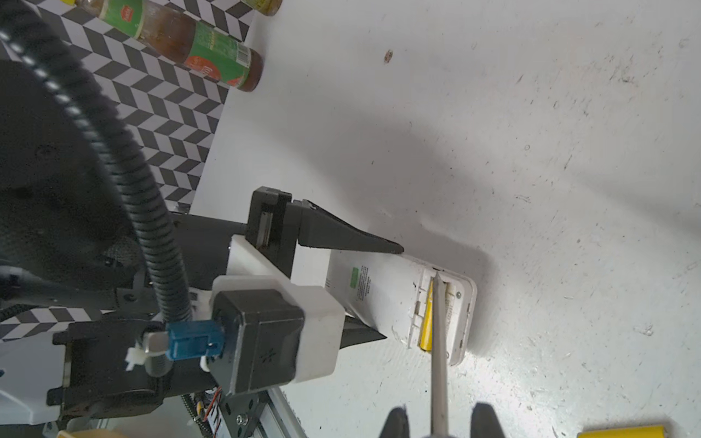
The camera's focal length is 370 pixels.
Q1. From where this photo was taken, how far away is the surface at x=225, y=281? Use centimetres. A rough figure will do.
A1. 17 cm.

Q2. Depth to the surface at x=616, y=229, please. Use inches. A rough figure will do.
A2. 7 in.

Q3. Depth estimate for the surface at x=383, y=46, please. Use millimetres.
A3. 346 mm.

